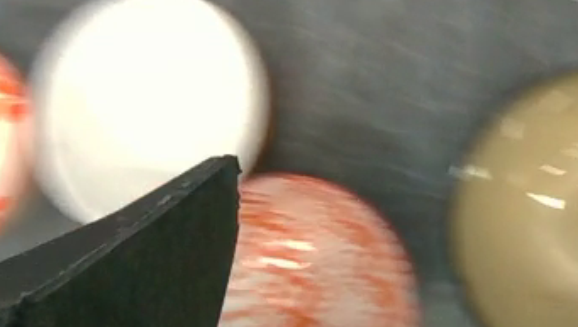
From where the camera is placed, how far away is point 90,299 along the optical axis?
0.10m

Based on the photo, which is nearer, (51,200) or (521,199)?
(521,199)

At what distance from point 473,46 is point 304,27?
0.10 meters

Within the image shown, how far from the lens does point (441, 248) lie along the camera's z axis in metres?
0.36

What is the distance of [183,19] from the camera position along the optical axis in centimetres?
37.0

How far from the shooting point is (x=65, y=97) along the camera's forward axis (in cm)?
39.3

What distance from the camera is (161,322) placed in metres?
0.12

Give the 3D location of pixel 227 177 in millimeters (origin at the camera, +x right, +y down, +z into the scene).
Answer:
(-11, 2, 146)

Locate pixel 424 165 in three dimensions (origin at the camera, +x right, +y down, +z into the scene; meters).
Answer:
(0.069, 0.001, 0.369)

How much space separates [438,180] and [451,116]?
33mm

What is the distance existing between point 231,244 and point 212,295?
15 millimetres

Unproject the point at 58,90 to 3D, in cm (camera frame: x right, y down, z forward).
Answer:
(-11.1, -3.7, 39.3)

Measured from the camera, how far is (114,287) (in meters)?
0.10

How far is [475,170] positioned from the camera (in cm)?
29.6

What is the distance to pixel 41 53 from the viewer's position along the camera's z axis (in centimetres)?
46.8

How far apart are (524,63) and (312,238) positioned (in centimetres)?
13.4

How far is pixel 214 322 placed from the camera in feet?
0.47

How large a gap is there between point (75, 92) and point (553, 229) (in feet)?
0.80

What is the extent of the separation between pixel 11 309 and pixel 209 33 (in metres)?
0.29
